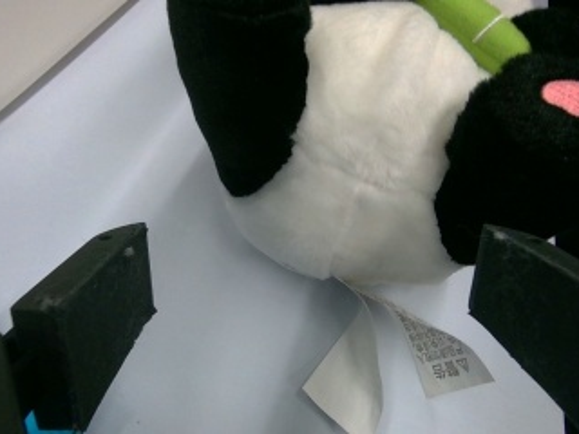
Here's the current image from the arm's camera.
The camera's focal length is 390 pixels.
For this photo, is point (256,270) or the panda seen at (364,163) closer to the camera? Answer: Of the two, point (256,270) and the panda seen at (364,163), the one nearest the camera is the panda seen at (364,163).
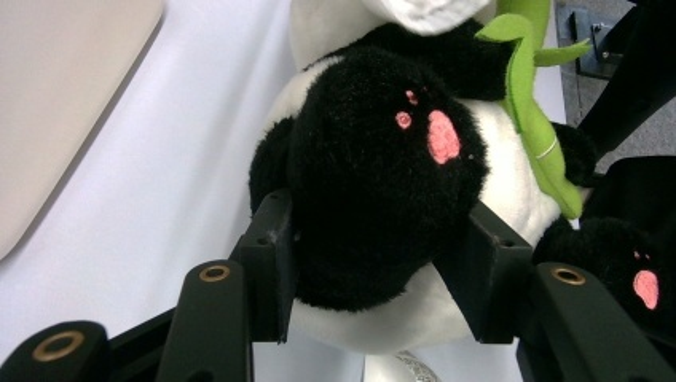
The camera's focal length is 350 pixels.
For this photo, is the green leaf seen at (526,102) or point (448,180) closer to the camera? Answer: Of the two, the green leaf seen at (526,102) and point (448,180), the one nearest the camera is point (448,180).
